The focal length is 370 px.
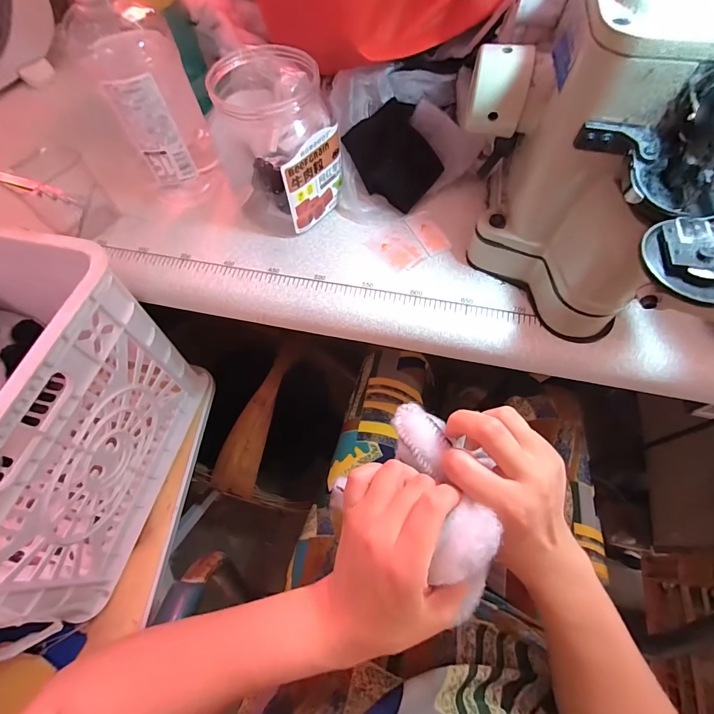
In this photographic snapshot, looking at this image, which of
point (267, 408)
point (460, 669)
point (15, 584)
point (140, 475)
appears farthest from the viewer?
point (267, 408)

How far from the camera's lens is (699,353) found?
1.130 ft

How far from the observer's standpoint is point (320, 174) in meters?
0.374

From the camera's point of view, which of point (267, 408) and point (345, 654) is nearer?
point (345, 654)

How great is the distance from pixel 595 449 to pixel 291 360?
900mm

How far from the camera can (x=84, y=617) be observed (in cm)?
42.8

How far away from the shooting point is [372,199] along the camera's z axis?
0.429m

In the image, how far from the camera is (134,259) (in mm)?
409

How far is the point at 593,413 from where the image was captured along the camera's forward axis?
1.021 metres

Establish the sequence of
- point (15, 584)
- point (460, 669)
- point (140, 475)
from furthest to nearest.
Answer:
point (140, 475) → point (15, 584) → point (460, 669)

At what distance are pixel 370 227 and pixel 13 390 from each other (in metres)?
0.349

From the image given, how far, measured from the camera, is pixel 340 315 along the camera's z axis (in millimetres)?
377

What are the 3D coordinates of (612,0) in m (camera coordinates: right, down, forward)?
(0.144, -0.200, 0.209)

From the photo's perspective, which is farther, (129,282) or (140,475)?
(140,475)

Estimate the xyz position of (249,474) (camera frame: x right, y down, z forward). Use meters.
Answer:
(-0.197, 0.215, 0.681)

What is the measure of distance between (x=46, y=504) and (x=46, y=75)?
0.620m

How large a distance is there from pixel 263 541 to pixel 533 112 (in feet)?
3.095

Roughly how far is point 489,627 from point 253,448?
452mm

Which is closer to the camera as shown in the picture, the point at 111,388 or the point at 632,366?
the point at 632,366

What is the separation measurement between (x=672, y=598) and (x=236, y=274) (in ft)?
2.685

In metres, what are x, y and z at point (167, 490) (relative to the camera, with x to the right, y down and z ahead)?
(-0.257, 0.181, 0.506)

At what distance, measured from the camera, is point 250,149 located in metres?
0.392

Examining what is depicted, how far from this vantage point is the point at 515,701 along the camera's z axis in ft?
0.976
